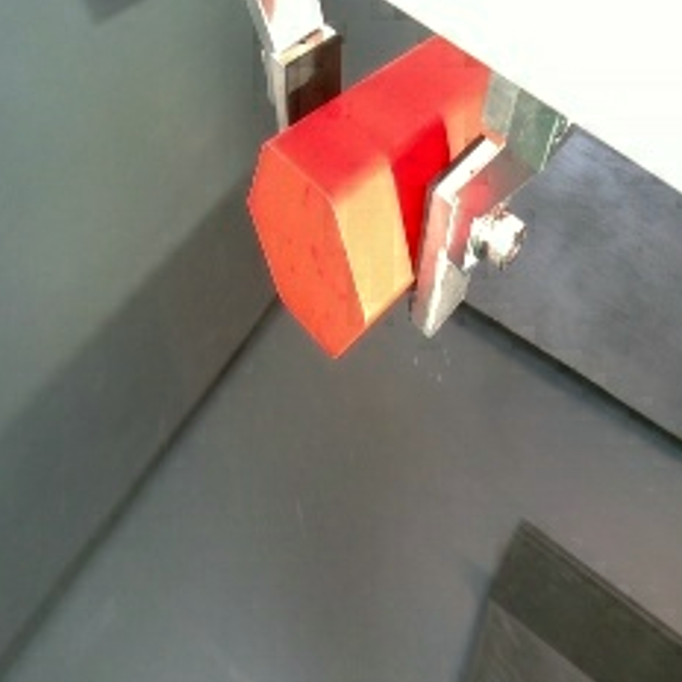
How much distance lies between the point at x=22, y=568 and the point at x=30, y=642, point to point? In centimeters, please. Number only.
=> 3
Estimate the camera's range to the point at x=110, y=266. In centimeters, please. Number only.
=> 28
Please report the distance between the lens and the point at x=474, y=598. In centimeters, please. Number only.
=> 28
